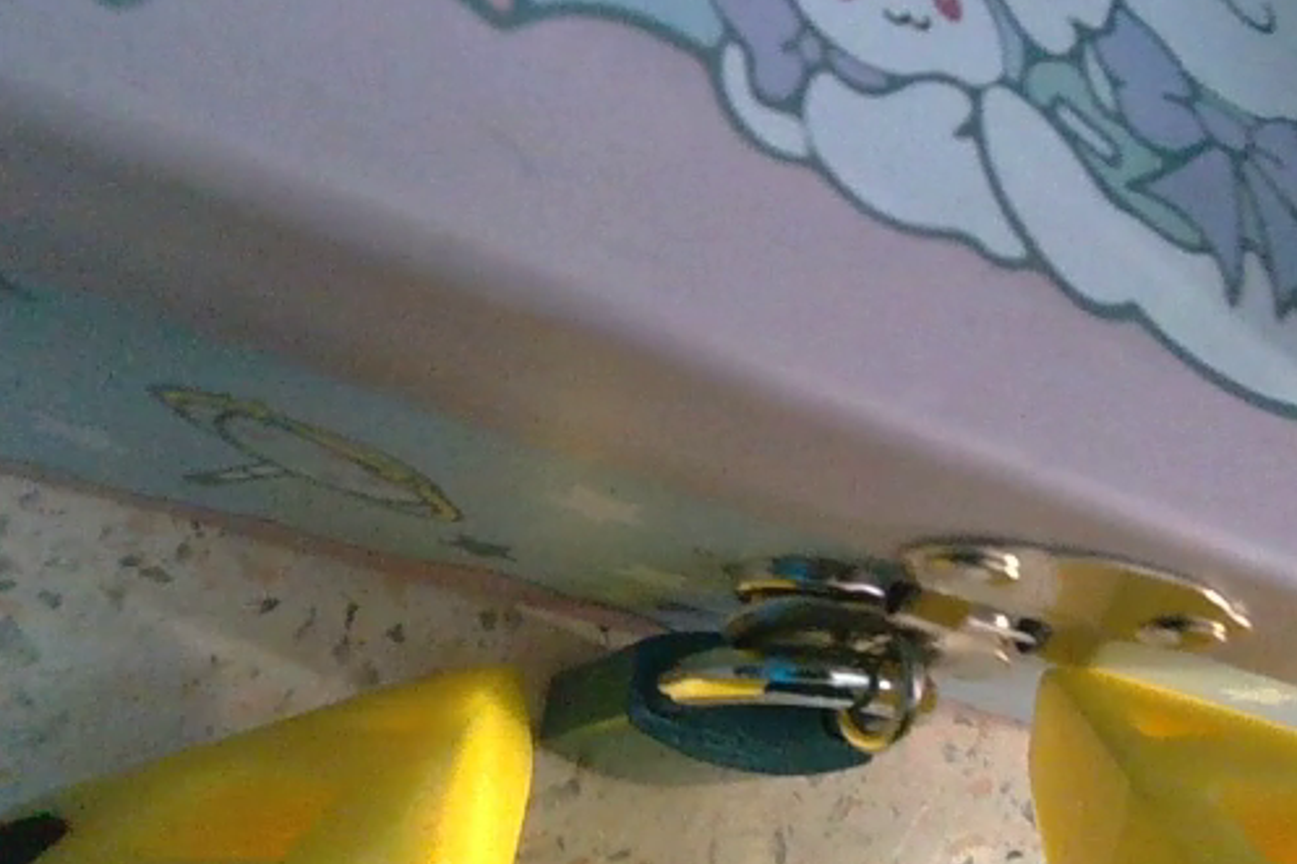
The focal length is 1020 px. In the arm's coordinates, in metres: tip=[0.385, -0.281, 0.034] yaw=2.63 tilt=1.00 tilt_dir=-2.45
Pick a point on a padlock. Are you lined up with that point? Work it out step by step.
Padlock: pixel (716, 713)
Spot straight below the gripper: (778, 721)
Offset right in the image ≈ -0.008 m
Offset up in the image ≈ 0.000 m
Image right, in the arm's axes = (cos(yaw), sin(yaw)) = (cos(2.63), sin(2.63)) = (-0.872, 0.490)
Image up, in the arm's axes = (-sin(yaw), cos(yaw)) = (-0.490, -0.872)
Move = offset right × image right + offset up × image up = -0.008 × (-0.872, 0.490) + 0.000 × (-0.490, -0.872) = (0.007, -0.004) m
New position = tip + move = (0.385, -0.281) + (0.007, -0.004) = (0.392, -0.285) m
Length of the move = √(0.007² + (-0.004)²) = 0.008 m
Lined up (within 0.02 m)? 0.008 < 0.02, so yes
